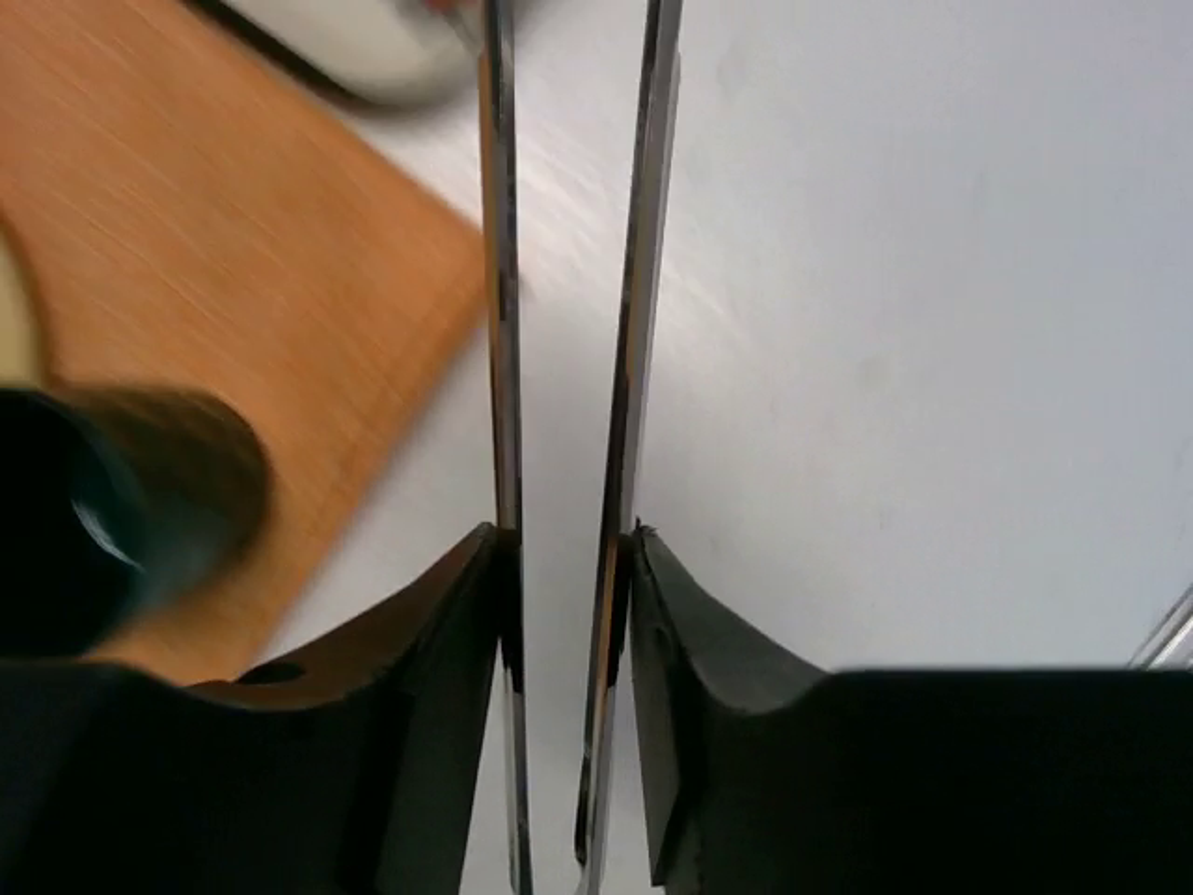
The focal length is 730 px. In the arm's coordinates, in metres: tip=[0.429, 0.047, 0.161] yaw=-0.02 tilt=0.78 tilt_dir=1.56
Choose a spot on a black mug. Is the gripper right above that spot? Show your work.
Black mug: at (135, 485)
Going straight down, the gripper lands at: (583, 461)
Offset right in the picture ≈ -0.125 m
Offset up in the picture ≈ 0.001 m
Picture right, in the arm's axes = (cos(yaw), sin(yaw)) = (cos(-0.02), sin(-0.02)) = (1.000, -0.020)
Picture up, in the arm's axes = (-sin(yaw), cos(yaw)) = (0.020, 1.000)
Move = offset right × picture right + offset up × picture up = -0.125 × (1.000, -0.020) + 0.001 × (0.020, 1.000) = (-0.125, 0.004) m
New position = tip + move = (0.429, 0.047) + (-0.125, 0.004) = (0.304, 0.051) m
Length of the move = √((-0.125)² + 0.004²) = 0.125 m
Lined up (within 0.02 m)? 0.125 ≥ 0.02, so no
